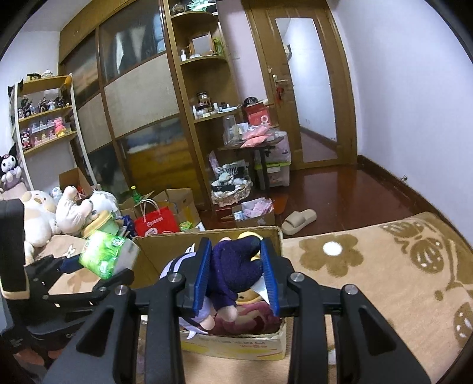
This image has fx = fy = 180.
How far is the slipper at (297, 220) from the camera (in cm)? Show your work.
True span ≈ 11.2 cm
Edge pixels: (292, 212), (303, 228)
Apparent span = √((303 − 292)² + (228 − 212)²) = 19 px
Distance from the camera = focal length × true span ÷ apparent span = 180 × 11.2 ÷ 19 = 106.1 cm
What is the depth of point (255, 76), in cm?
143.7
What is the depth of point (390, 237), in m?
0.252
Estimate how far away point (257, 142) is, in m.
0.972
